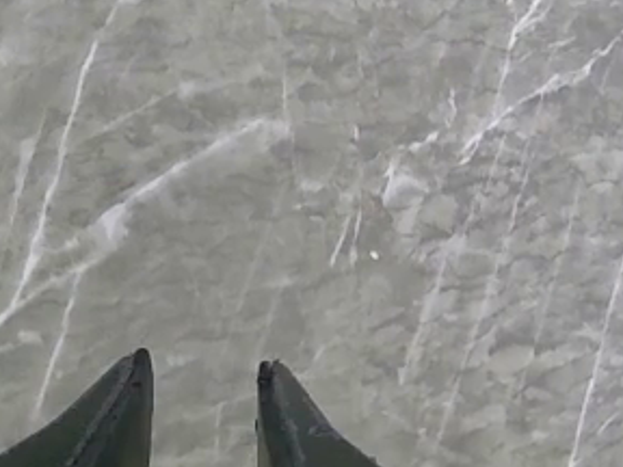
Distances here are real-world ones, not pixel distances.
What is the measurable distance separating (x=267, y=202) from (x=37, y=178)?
9.8 cm

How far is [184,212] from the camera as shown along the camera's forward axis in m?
0.350

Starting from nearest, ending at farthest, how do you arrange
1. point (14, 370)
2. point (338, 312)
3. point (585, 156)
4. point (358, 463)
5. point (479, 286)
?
point (358, 463)
point (14, 370)
point (338, 312)
point (479, 286)
point (585, 156)

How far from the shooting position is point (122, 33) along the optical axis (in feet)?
1.140

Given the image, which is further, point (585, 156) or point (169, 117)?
point (585, 156)

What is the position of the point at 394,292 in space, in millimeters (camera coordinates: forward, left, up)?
(391, -37, -28)

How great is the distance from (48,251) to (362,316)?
0.464 feet

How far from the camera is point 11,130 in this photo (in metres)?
0.322

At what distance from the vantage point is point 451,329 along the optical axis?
15.87 inches

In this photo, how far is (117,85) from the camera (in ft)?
1.128

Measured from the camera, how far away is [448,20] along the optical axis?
423 millimetres

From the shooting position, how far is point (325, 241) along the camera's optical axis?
14.91 inches

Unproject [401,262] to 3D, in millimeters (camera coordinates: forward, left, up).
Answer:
(395, -40, -14)

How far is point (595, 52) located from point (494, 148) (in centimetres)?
8.9

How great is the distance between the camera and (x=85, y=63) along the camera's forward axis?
0.339 metres

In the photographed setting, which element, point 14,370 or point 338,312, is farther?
point 338,312

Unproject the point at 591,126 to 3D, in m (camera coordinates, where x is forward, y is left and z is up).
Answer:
(0.457, -0.144, 0.055)

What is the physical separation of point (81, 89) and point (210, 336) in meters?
0.113

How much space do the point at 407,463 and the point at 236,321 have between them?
0.345 feet

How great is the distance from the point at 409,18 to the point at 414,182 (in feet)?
0.260

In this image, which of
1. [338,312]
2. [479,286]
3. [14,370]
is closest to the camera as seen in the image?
[14,370]

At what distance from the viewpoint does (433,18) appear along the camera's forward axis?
41.9 centimetres

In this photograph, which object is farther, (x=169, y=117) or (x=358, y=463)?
(x=169, y=117)
